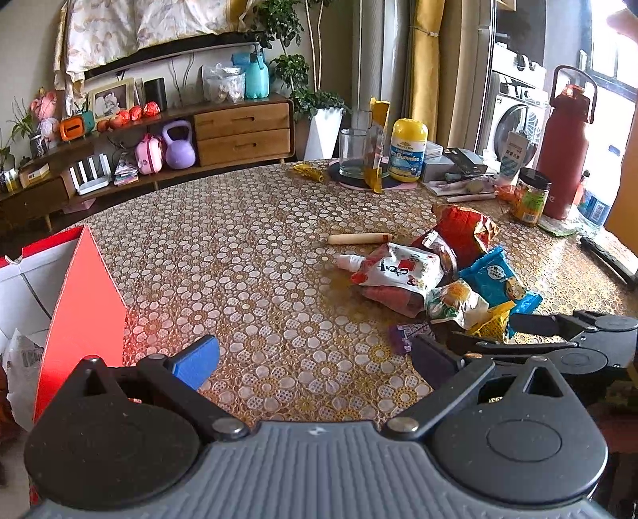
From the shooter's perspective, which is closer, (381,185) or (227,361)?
(227,361)

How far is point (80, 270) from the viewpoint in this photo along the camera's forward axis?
0.17 meters

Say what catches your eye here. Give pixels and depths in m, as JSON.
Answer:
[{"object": "red paper bag", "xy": [79, 312], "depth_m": 0.158}, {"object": "round worktop", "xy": [248, 254], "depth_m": 0.344}]

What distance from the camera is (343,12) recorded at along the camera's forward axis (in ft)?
4.05

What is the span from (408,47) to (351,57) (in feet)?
1.16

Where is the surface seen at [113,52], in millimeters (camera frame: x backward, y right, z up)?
(-1046, -1134, 1187)

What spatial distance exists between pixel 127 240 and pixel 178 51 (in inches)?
58.76

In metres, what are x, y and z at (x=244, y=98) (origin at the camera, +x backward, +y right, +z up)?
(-1.383, -0.387, 0.893)

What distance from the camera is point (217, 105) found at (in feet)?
4.29

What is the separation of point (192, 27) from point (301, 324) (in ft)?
5.47

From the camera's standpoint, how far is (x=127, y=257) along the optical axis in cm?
34.0

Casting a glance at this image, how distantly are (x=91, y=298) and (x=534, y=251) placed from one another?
0.53 metres

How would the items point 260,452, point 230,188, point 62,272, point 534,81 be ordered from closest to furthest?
1. point 260,452
2. point 62,272
3. point 230,188
4. point 534,81

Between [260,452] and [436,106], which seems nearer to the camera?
[260,452]

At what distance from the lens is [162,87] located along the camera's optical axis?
1319mm

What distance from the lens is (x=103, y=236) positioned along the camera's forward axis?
1.254ft

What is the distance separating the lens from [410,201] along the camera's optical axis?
0.46m

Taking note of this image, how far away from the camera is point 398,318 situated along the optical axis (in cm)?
26.9
